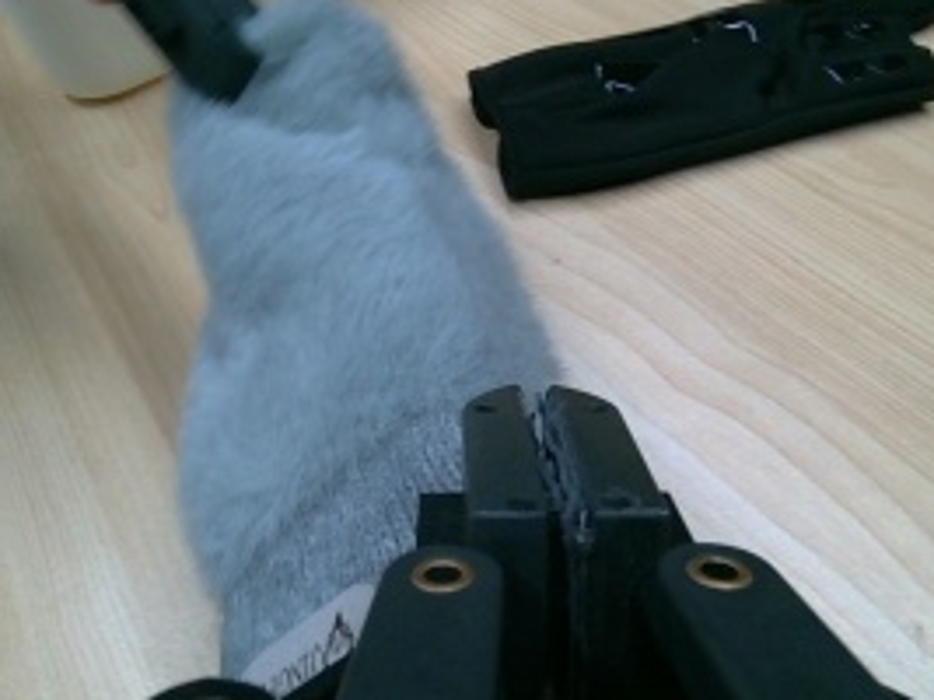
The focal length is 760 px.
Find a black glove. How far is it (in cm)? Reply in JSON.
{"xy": [613, 110], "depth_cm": 31.0}
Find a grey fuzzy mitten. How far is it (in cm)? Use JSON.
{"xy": [372, 323], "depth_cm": 17.3}
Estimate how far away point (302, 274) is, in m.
0.18
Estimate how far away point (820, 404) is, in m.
0.23
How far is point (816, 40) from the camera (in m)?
0.32
